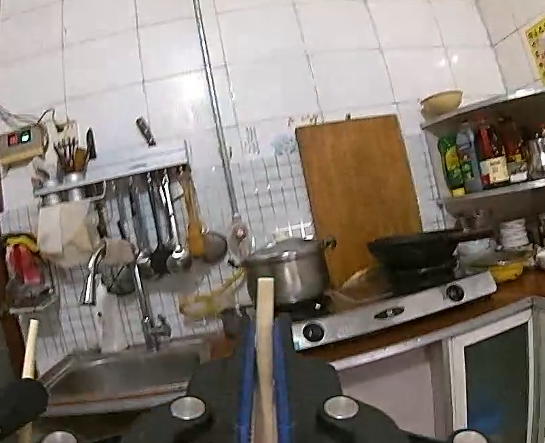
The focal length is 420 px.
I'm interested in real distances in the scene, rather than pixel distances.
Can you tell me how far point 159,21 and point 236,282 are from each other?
1081mm

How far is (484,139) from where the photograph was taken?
1.381 meters

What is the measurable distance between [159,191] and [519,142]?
4.589ft

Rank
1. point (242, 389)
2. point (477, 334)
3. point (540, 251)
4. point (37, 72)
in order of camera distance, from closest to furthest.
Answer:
point (242, 389) → point (477, 334) → point (540, 251) → point (37, 72)

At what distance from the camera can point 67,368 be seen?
1.212 meters

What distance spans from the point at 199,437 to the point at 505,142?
1.676m

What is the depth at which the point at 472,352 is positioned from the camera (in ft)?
3.280

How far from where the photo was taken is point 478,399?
101.0cm

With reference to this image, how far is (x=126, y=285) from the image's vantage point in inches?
55.99

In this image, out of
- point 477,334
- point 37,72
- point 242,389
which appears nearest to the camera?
point 242,389

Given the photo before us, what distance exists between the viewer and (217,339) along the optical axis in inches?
53.92

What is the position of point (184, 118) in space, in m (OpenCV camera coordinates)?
(-0.326, -0.386, 1.507)

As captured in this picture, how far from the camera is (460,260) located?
131.9cm

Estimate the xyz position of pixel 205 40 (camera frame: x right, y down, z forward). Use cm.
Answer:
(-25.9, -71.5, 152.6)

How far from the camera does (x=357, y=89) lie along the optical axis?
159.7 centimetres

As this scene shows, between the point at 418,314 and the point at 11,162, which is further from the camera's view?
the point at 11,162

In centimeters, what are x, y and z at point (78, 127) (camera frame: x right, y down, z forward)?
(-74.7, -36.4, 145.9)

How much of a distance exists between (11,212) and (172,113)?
75.3 cm

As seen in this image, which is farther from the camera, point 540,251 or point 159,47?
point 159,47

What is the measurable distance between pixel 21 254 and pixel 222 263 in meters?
0.781

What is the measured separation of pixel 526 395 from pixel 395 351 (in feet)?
1.730

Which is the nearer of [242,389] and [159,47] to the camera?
[242,389]

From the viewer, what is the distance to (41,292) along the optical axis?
4.357 feet
